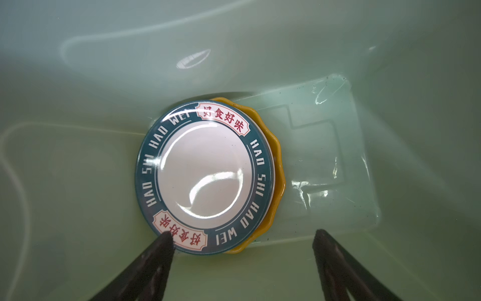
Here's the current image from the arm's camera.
The sideways direction that takes the gripper away from the white plate @ x=213, y=177 is right.
For the white plate @ x=213, y=177 to end up where the yellow scalloped plate @ x=277, y=182 is, the camera-frame move is 3.3 inches right, 0.2 inches down and 0.3 inches back.
